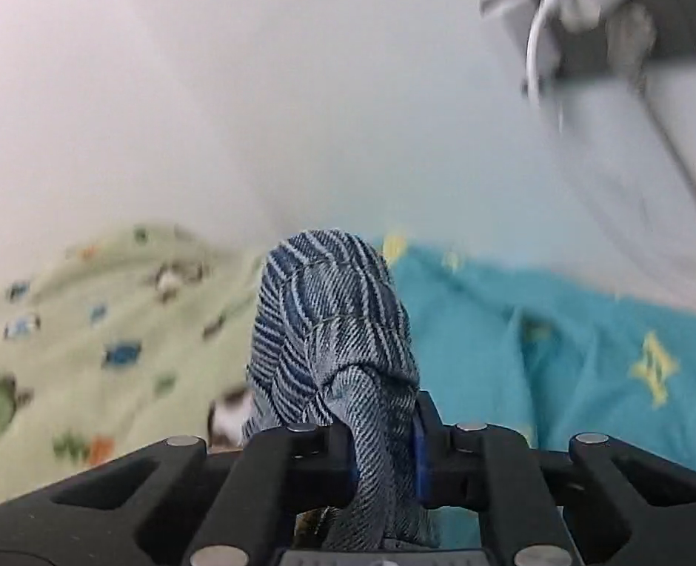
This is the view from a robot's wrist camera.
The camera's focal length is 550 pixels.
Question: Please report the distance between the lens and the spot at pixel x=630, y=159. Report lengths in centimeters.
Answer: 35.9

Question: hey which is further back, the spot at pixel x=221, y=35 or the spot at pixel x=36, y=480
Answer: spot at pixel x=221, y=35

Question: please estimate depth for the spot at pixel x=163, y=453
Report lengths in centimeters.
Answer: 8.4

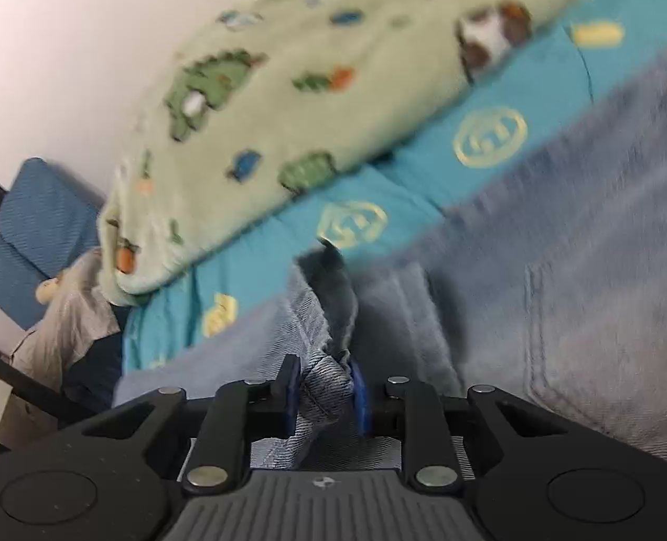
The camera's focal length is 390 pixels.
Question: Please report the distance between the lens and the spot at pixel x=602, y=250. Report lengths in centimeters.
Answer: 14.3

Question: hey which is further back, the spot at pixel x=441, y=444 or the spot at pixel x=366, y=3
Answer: spot at pixel x=366, y=3

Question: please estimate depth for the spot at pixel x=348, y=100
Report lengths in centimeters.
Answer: 43.2

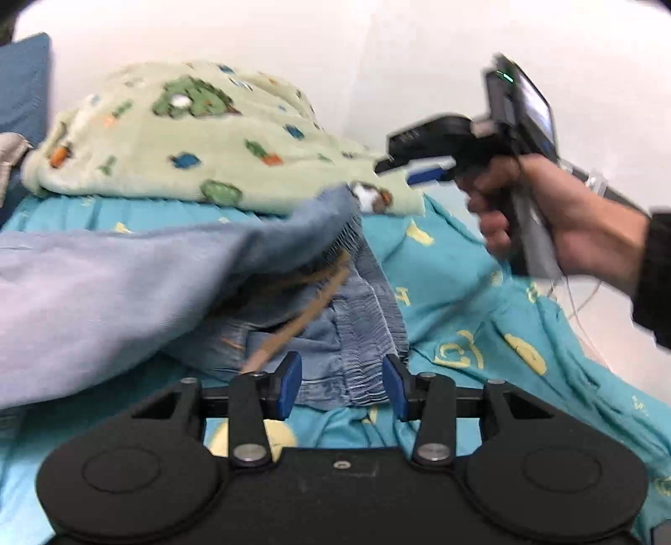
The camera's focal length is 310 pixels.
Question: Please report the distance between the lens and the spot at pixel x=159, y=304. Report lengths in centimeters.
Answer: 16.3

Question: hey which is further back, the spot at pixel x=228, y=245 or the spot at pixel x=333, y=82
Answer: spot at pixel x=333, y=82

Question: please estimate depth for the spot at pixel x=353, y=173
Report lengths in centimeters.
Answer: 58.1

